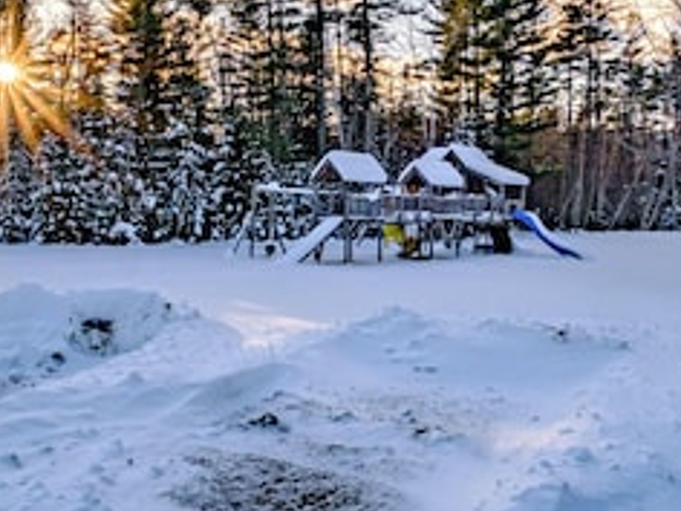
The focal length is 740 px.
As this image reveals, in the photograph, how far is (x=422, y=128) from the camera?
37076 millimetres

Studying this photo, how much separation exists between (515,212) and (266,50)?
11.4 meters

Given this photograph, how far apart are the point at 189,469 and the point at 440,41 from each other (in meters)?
29.3

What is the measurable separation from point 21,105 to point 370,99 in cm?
1102

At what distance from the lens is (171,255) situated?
17.9 m

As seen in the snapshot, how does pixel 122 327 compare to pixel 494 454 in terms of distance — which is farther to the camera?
pixel 122 327

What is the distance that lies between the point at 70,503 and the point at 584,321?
551 cm

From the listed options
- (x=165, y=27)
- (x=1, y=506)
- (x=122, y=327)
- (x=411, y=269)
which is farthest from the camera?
(x=165, y=27)

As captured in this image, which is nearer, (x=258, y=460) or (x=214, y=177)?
(x=258, y=460)

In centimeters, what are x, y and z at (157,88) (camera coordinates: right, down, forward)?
(-544, -518, 2297)

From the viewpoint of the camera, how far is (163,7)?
2282 cm

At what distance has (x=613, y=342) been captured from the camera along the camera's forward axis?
6526 mm

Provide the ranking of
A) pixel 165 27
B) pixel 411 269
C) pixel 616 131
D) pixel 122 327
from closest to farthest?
pixel 122 327 → pixel 411 269 → pixel 165 27 → pixel 616 131

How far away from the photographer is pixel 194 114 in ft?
80.5

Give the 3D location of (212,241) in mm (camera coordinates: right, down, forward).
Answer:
(-3746, -540, 23088)

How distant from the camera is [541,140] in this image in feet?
112

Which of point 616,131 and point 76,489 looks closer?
point 76,489

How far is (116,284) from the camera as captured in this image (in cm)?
1138

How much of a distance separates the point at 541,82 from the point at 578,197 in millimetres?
7038

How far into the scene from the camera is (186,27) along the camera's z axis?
931 inches

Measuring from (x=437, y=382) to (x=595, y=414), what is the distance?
147 cm

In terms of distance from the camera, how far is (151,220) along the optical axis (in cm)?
2246

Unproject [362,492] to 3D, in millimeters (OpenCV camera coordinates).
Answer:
(136, 1193, 3921)
